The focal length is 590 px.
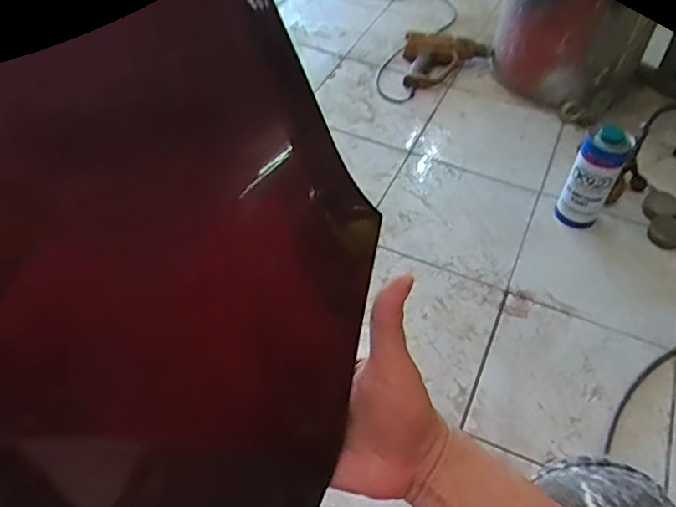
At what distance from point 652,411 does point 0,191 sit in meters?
0.95

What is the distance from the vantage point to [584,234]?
3.794ft

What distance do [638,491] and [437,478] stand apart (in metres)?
0.17

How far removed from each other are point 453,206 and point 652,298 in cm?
39.8

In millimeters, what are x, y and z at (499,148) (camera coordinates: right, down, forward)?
(356, -232, 1311)

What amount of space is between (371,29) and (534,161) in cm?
66.0

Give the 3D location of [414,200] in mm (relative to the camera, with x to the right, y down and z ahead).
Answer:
(158, -110, 1221)

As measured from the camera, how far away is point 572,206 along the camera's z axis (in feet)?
3.83

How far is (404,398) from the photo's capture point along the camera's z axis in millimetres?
368

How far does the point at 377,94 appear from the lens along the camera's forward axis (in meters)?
1.45

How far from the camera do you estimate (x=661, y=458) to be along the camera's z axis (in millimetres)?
893

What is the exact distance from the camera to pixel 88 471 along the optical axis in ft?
1.94

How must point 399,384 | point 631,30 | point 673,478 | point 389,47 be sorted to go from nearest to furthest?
1. point 399,384
2. point 673,478
3. point 631,30
4. point 389,47

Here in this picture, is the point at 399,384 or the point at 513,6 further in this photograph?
the point at 513,6

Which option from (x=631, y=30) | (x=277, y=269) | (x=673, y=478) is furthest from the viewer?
(x=631, y=30)

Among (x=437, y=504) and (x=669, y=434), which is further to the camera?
(x=669, y=434)

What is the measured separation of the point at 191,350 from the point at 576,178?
82.6cm

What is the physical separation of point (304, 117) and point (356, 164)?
96.2cm

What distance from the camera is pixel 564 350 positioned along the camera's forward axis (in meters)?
1.02

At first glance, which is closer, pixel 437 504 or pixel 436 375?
pixel 437 504

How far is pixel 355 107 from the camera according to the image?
1.42 meters

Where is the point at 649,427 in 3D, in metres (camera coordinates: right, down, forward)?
(0.485, 0.271, 0.922)

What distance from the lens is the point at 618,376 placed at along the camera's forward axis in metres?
1.03
